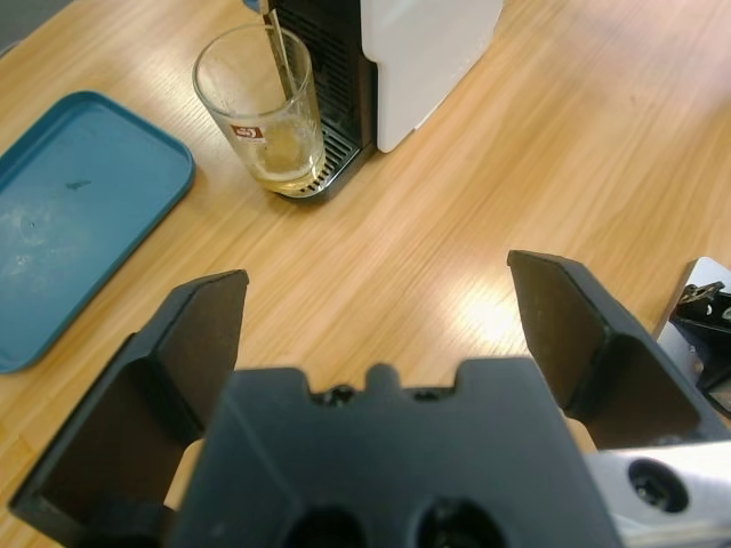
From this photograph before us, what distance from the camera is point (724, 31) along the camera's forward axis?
1.219ft

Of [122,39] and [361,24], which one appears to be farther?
[122,39]

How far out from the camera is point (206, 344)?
9.1 cm

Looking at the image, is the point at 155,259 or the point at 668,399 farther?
the point at 155,259

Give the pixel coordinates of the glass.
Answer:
(264,109)

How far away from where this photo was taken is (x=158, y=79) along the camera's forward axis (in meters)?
0.336

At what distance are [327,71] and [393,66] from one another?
4.9 cm

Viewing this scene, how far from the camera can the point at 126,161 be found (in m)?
0.309

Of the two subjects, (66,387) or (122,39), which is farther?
(122,39)

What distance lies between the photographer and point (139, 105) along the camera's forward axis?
328 mm

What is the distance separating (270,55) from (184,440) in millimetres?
249

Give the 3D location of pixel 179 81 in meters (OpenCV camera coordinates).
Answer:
(-0.193, -0.214, 0.336)

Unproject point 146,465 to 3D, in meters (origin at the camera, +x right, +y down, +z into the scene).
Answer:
(-0.049, 0.036, 0.072)

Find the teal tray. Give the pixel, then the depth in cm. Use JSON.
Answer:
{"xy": [72, 210], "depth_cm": 29.5}

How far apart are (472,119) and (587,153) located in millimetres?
114

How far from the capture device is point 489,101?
335 millimetres

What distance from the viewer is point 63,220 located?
0.293 meters

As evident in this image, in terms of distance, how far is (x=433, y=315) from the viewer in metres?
0.278

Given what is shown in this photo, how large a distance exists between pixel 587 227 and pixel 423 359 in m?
0.190
